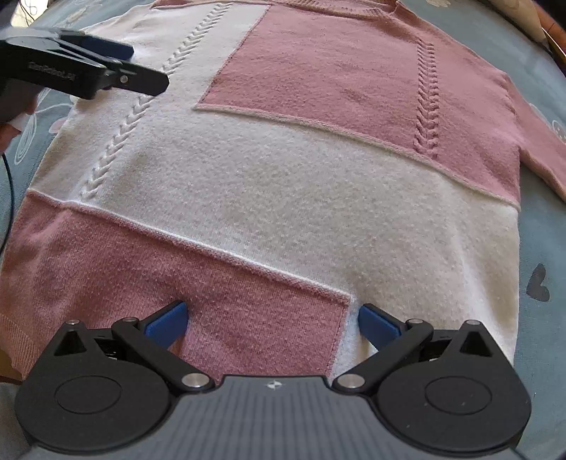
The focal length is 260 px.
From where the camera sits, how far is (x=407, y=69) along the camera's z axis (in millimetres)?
187

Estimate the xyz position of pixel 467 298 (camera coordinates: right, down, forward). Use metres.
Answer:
(0.128, 0.039, 0.137)

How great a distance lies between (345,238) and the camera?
14.9 cm

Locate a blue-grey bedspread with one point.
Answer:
(541,248)

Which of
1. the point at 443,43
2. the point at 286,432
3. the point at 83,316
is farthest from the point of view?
the point at 443,43

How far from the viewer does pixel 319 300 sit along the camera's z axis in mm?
140

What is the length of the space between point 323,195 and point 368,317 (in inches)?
3.06

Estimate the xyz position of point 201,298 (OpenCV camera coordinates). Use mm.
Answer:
(-41, 33, 142)

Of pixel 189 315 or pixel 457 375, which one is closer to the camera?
pixel 457 375

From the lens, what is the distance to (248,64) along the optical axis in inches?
7.45

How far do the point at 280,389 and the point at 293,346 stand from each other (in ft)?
0.262

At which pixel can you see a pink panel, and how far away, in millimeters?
[340,74], 184 millimeters

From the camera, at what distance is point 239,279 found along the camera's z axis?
14.3 cm

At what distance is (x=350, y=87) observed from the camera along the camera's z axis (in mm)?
179

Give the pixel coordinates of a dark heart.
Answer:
[538, 283]

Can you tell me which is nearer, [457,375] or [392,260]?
[457,375]

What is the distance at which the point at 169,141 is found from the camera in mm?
169

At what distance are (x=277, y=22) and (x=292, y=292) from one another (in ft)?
0.871

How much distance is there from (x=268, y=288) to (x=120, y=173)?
0.133 meters

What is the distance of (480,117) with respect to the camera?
0.559 ft

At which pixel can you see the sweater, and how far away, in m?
(283, 198), 0.156 m
